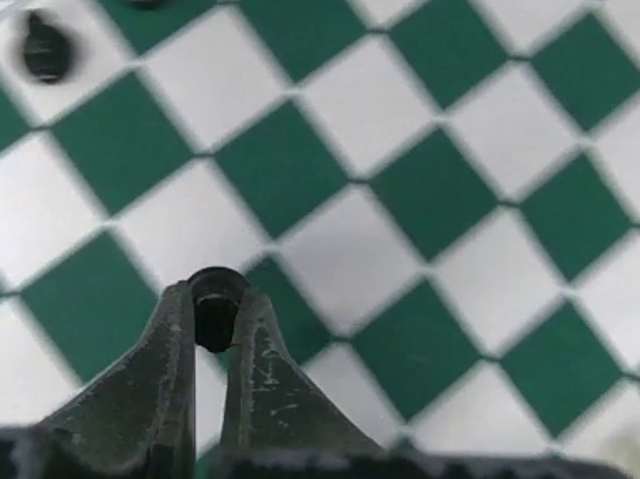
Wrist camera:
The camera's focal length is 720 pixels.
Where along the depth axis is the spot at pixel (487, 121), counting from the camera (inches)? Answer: 10.0 in, roughly.
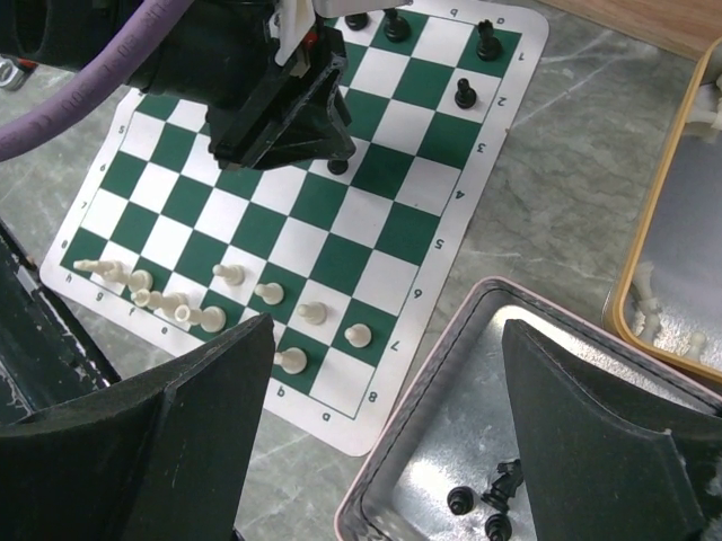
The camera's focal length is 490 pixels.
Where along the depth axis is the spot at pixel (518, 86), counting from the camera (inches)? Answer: 13.2 in, roughly.
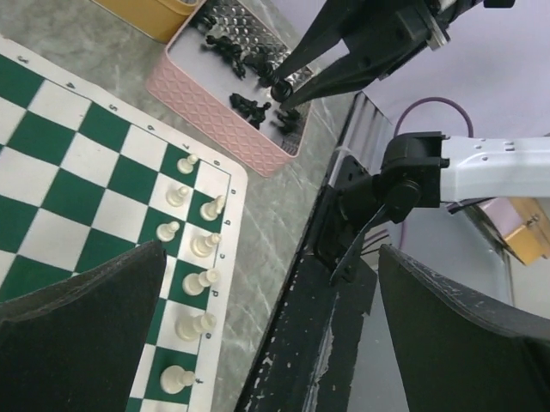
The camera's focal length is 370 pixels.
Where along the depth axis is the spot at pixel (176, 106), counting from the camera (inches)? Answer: 15.1 in, roughly.
